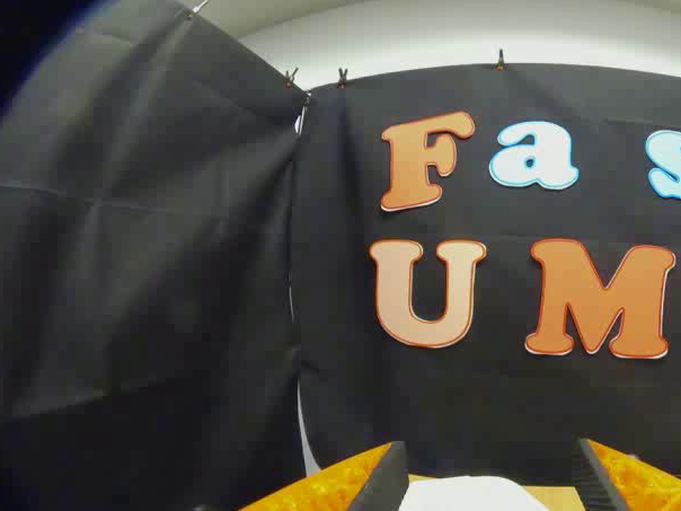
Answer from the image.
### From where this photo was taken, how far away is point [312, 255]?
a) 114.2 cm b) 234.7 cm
a) 114.2 cm

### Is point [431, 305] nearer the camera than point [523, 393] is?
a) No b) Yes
a) No

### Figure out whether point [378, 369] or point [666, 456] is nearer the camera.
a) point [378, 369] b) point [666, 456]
b) point [666, 456]

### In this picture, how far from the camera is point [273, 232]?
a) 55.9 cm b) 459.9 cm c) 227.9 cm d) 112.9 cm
d) 112.9 cm

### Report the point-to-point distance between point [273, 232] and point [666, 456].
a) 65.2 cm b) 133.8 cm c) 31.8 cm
b) 133.8 cm

